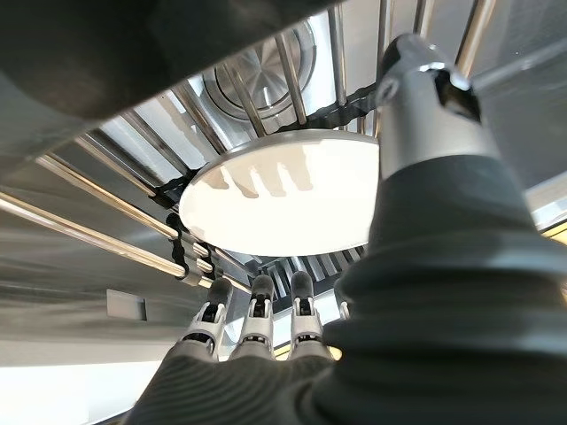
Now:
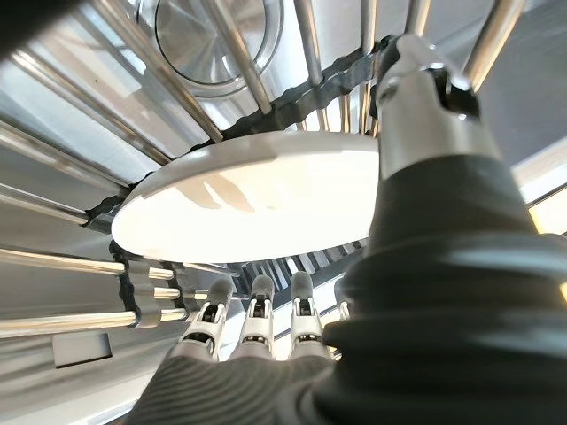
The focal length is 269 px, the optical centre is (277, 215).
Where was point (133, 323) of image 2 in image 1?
[181, 276]
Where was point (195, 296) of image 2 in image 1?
[223, 277]
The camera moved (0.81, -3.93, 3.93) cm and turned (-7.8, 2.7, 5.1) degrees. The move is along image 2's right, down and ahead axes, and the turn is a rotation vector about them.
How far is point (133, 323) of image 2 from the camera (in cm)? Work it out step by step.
Match in image 1: (181, 276)
Lens distortion: small
With the camera's turn undone = (181, 276) rotated by (7.8, -2.7, -5.1) degrees = (173, 248)
Disparity in y = 248 - 323 = -75 px
Pixels from centre = 248 - 215 = 33 px
Depth = (focal length * move down - pixels from centre * move ahead) / disparity = (269 * (-3.93) - 33 * 3.93) / (-75) = (-1057.17 - 129.69) / (-75) = -1186.86 / (-75) = 15.8 cm
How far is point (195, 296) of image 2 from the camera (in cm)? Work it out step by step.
Match in image 1: (223, 277)
Lens distortion: small
With the camera's turn undone = (223, 277) rotated by (7.8, -2.7, -5.1) degrees = (215, 245)
Disparity in y = 245 - 296 = -51 px
Pixels from centre = 245 - 215 = 30 px
Depth = (focal length * move down - pixels from centre * move ahead) / disparity = (269 * (-3.93) - 30 * 3.93) / (-51) = (-1057.17 - 117.9) / (-51) = -1175.07 / (-51) = 23.0 cm
